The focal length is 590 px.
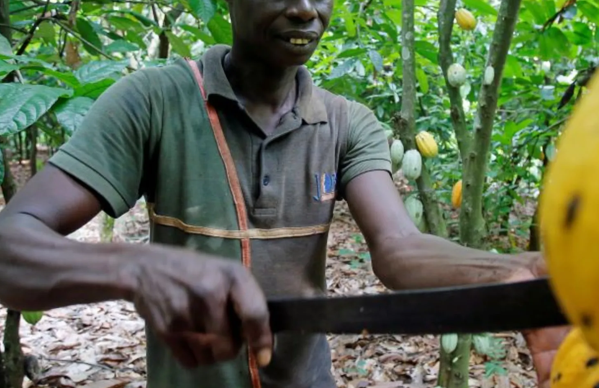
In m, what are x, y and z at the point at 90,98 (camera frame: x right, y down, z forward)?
(-0.52, -0.24, 1.56)

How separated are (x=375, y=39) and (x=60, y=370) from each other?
2410 mm

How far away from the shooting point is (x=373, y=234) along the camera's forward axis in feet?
4.99

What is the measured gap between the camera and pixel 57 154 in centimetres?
135

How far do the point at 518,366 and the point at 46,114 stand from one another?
2.72m

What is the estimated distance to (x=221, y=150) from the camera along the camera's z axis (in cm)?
153

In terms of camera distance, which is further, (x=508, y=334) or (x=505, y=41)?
(x=508, y=334)

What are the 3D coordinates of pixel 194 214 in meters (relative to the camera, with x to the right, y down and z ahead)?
(-0.26, 0.05, 1.52)

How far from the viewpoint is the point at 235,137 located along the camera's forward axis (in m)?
1.57

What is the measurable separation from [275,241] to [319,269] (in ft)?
0.63

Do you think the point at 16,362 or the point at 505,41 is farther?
the point at 16,362

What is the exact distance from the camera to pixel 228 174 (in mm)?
1528

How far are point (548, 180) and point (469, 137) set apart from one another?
231 cm

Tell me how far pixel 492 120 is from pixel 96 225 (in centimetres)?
459

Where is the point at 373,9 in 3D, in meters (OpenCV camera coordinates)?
(0.45, -1.11, 3.49)

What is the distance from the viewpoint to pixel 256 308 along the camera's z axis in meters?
0.87

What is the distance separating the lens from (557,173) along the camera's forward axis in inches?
13.9

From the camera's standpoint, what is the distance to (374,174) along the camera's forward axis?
1629 mm

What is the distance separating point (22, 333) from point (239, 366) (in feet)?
7.99

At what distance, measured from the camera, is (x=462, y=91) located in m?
3.33

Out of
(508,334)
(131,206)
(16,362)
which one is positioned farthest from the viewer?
(508,334)

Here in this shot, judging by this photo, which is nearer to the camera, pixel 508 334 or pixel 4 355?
pixel 4 355

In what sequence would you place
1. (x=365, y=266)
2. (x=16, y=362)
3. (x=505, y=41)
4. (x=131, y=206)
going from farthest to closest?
(x=365, y=266)
(x=16, y=362)
(x=505, y=41)
(x=131, y=206)
